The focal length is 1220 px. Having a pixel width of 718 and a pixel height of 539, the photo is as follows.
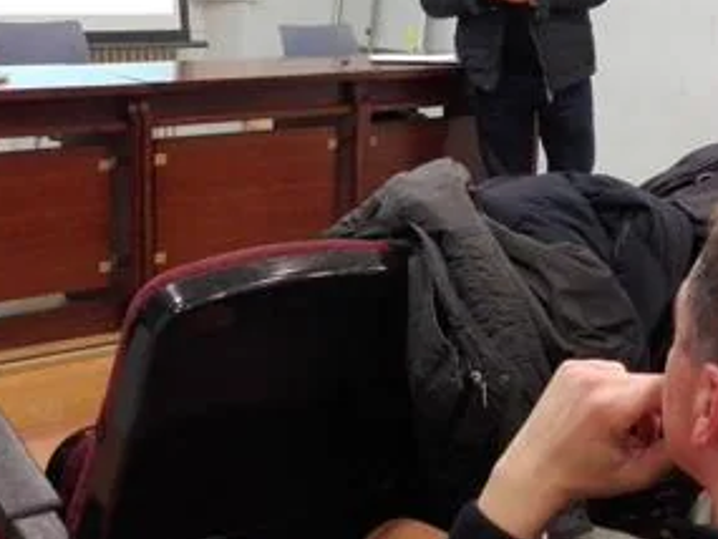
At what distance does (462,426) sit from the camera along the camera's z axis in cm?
124

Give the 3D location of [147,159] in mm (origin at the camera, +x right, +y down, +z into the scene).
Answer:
(-543, -281, 3107)

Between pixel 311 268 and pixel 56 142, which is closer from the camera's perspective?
pixel 311 268

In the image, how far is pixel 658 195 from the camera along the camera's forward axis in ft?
5.81

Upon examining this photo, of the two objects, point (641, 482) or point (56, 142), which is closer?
point (641, 482)

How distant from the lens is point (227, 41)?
6.09m

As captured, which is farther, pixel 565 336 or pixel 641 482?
pixel 565 336

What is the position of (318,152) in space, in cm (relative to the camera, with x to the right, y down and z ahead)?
(-12, -34, 350)

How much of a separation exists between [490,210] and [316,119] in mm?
2097

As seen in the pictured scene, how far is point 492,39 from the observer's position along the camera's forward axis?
11.0 feet

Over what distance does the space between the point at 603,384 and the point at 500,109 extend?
2.63m

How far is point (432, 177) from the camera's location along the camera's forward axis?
133cm

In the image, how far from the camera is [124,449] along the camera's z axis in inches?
47.4

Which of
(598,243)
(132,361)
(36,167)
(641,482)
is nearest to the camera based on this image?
(641,482)

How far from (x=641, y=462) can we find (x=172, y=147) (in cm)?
243

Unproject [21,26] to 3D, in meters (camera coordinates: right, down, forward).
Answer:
(-1.11, -0.80, 3.95)

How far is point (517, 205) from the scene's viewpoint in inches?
58.2

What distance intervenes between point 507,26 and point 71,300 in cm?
140

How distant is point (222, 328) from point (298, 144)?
7.65 ft

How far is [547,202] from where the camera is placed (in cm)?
150

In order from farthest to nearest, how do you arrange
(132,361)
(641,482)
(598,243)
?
(598,243), (132,361), (641,482)

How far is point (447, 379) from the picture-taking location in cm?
122

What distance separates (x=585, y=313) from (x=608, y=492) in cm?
48
